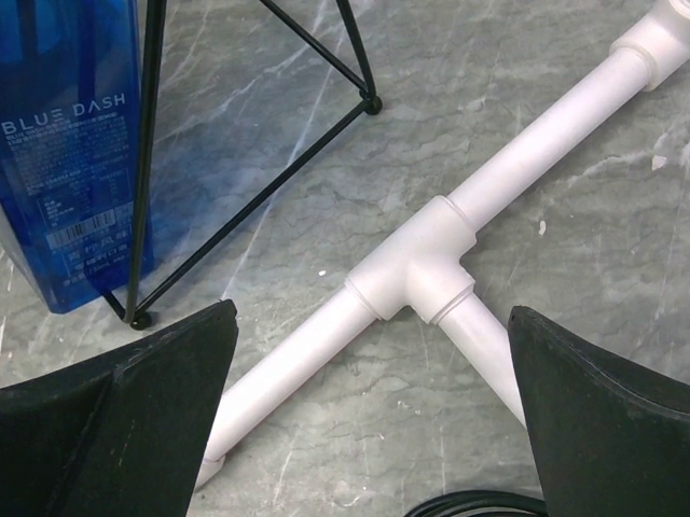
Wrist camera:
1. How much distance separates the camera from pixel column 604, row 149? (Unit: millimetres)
254 mm
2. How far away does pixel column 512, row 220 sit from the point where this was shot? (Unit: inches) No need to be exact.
10 in
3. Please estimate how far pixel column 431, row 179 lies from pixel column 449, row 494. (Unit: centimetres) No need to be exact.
18 cm
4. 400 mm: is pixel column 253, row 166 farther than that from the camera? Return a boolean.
false
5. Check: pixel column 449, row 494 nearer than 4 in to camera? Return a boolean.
false
